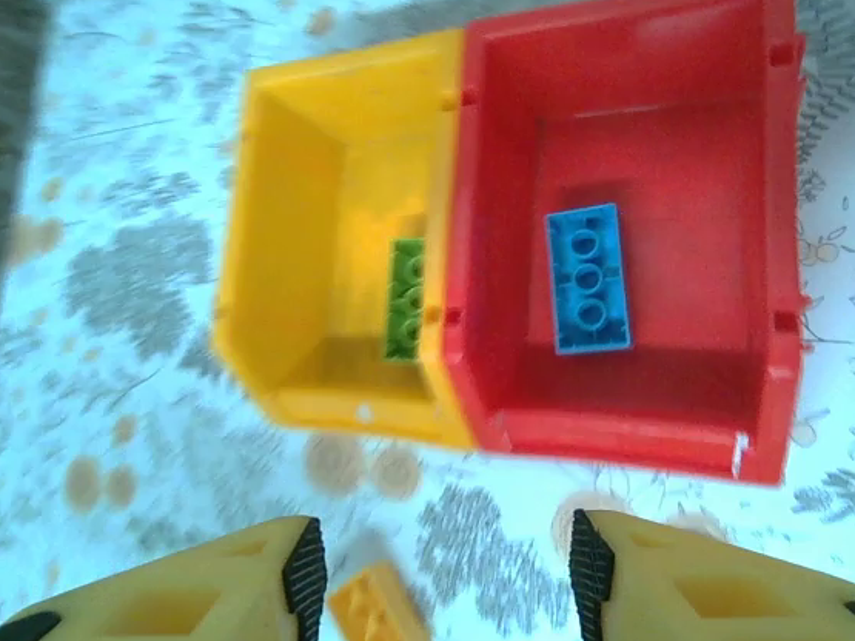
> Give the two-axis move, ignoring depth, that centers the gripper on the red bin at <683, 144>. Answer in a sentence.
Relative to where the gripper currently aims, the red bin at <683, 144> lies 11.3 centimetres to the right and 2.5 centimetres up.
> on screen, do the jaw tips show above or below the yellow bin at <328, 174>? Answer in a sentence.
The jaw tips appear below the yellow bin at <328, 174> in the shot.
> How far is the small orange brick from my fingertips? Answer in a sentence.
From the end effector fingertips to the small orange brick it is 23.2 centimetres.
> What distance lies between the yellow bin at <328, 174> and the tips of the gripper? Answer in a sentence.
Distance from the claw tips to the yellow bin at <328, 174> is estimated at 28.3 centimetres.
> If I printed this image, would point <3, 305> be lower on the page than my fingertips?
No.
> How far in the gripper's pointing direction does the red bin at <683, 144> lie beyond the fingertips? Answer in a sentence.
In the pointing direction, the distance still to close between the jaws and the red bin at <683, 144> is 21.4 centimetres.
